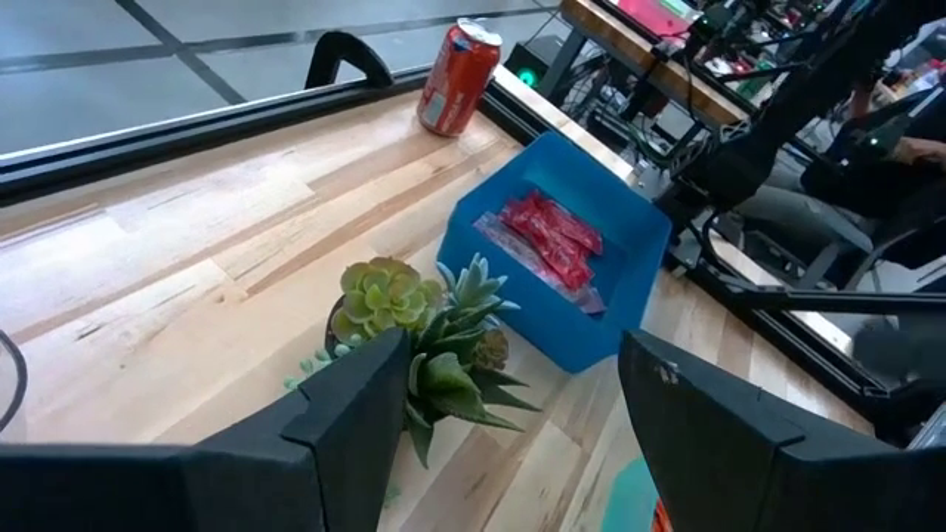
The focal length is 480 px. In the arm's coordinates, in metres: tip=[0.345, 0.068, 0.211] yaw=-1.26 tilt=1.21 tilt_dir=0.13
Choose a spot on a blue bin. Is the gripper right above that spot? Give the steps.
Blue bin: pixel (577, 337)
Going straight down, the gripper lands: below the picture
Offset right in the picture ≈ 0.159 m
Offset up in the picture ≈ 0.185 m
Picture right, in the arm's axes = (cos(yaw), sin(yaw)) = (cos(-1.26), sin(-1.26)) = (0.306, -0.952)
Picture up, in the arm's axes = (-sin(yaw), cos(yaw)) = (0.952, 0.306)
Move = offset right * picture right + offset up * picture up = 0.159 * (0.306, -0.952) + 0.185 * (0.952, 0.306) = (0.225, -0.095) m
Target = tip + move = (0.345, 0.068) + (0.225, -0.095) = (0.570, -0.027) m
Distance to move = sqrt(0.225^2 + (-0.095)^2) = 0.244 m
Lined up (within 0.02 m)? 0.244 >= 0.02, so no
